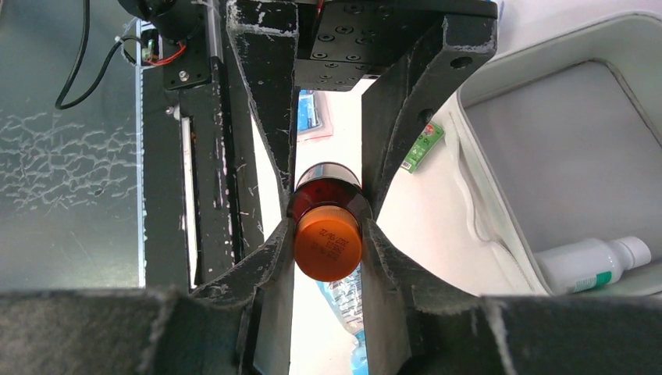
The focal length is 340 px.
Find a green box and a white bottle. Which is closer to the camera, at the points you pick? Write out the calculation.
Green box: at (435, 130), depth ≈ 39.7 cm
White bottle: at (585, 265), depth ≈ 31.3 cm
Comparison: 31.3 < 39.7
Closer: white bottle
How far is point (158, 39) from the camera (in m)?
0.507
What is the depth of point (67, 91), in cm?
50.3
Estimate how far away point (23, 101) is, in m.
0.514
